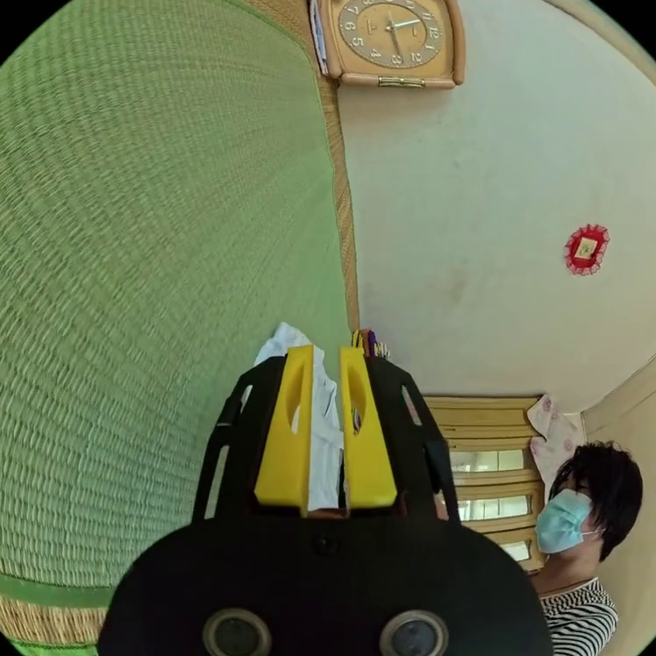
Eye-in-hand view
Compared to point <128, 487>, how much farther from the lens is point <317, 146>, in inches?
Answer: 16.1 in
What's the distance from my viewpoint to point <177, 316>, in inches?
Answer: 6.1 in
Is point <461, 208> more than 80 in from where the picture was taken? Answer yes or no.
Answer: No
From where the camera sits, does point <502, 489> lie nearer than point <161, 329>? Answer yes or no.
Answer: No
